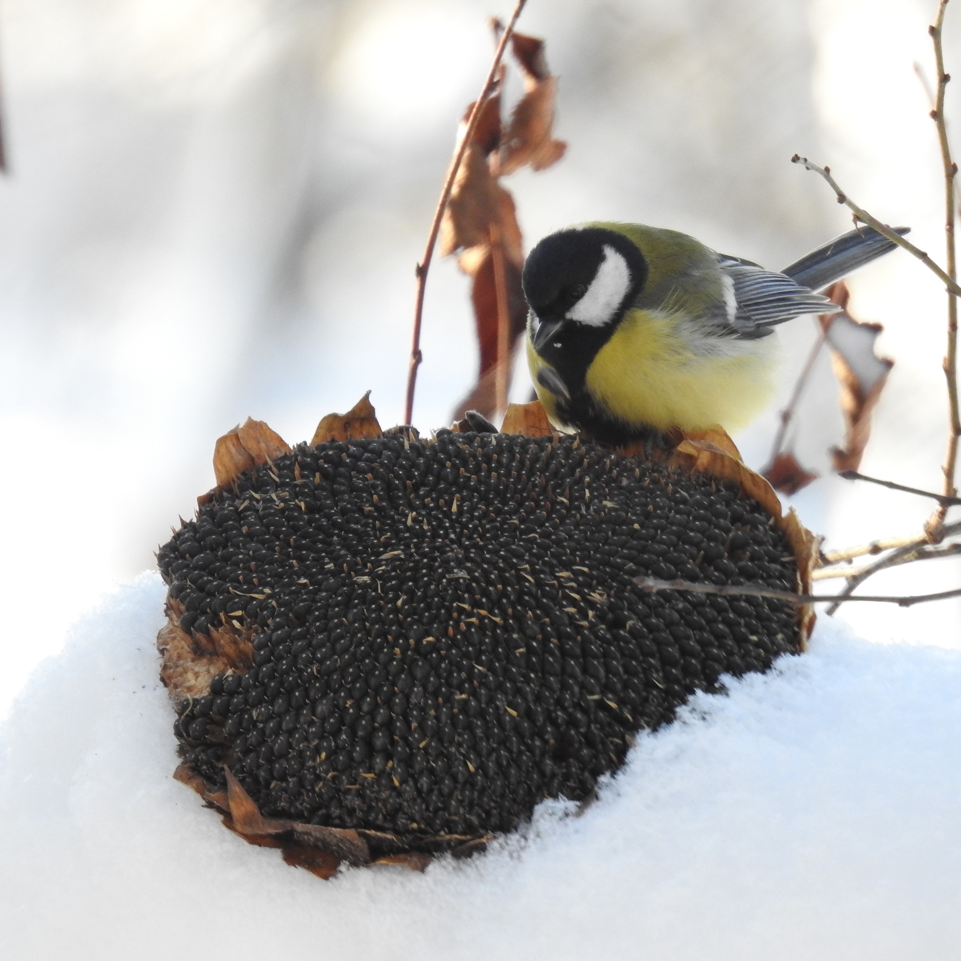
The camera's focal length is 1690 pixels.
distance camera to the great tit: 50.8 cm
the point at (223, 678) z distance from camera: 36.2 cm
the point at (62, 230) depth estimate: 71.9 cm
